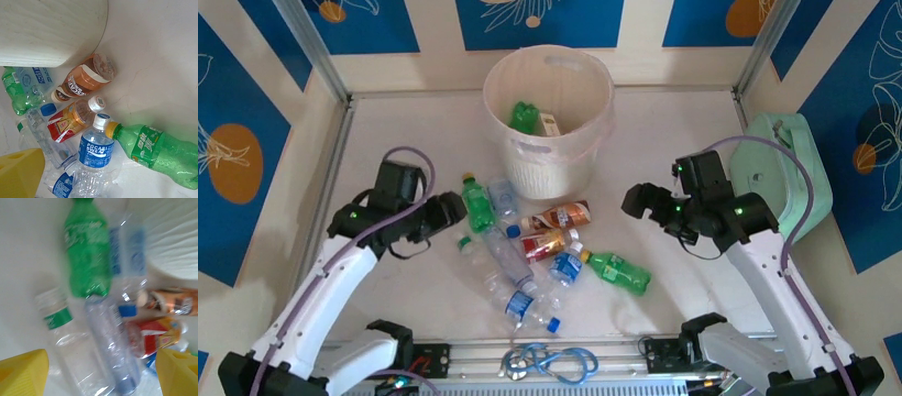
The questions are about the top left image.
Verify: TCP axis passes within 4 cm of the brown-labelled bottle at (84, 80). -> no
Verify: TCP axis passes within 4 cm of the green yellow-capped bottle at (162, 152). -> no
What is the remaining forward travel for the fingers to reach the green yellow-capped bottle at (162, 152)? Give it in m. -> 0.099 m from the fingertips.
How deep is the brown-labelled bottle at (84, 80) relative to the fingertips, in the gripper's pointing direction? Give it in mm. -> Close to 192 mm.
